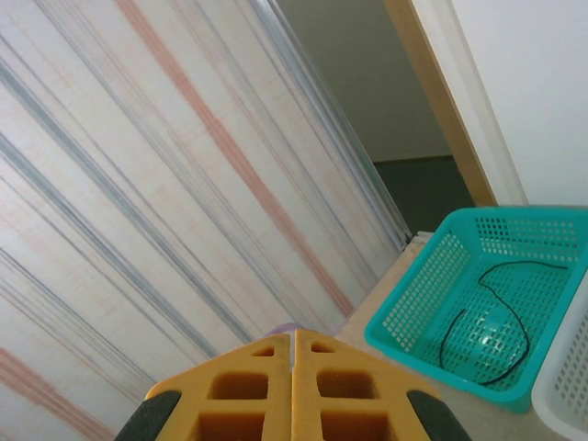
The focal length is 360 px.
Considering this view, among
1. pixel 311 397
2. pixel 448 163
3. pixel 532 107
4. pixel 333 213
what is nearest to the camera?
pixel 311 397

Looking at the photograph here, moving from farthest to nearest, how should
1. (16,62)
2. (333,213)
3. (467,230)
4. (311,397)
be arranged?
(333,213)
(467,230)
(16,62)
(311,397)

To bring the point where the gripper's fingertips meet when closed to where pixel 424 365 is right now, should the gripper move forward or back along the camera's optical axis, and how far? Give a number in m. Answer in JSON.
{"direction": "forward", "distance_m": 0.418}

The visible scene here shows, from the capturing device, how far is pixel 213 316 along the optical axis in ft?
2.43

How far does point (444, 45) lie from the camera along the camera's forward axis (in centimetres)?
62.9

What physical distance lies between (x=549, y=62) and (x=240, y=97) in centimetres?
52.9

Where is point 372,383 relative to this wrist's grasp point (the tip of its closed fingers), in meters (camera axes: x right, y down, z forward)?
(0.015, -0.003, -0.026)

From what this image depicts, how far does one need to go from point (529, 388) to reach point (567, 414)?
0.04m

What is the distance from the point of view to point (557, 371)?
1.374ft

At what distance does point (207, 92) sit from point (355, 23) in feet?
6.31

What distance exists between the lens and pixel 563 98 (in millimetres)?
551

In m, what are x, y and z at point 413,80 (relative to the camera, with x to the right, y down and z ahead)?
(0.778, -0.878, 2.294)

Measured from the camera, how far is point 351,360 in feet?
0.25

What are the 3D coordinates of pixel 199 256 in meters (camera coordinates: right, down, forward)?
(-0.182, 0.076, 0.718)

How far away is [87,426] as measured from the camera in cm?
63.3

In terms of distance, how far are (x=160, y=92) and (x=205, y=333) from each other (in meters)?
0.47

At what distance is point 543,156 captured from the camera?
0.64 metres

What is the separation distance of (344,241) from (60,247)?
59.7cm

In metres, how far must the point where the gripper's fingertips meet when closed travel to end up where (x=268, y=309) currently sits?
0.73

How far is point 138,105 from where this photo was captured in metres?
0.64

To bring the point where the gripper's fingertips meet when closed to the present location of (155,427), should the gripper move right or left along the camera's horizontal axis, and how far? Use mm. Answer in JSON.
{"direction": "left", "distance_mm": 21}

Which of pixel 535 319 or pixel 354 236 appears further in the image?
pixel 354 236

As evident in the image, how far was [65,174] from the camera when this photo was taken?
594 millimetres

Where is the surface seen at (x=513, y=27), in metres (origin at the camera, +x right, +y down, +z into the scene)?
(0.331, -0.286, 0.537)

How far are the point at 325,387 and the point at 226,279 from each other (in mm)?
697

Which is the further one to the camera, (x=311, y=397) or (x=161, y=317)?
(x=161, y=317)

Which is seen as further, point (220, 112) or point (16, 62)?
point (220, 112)
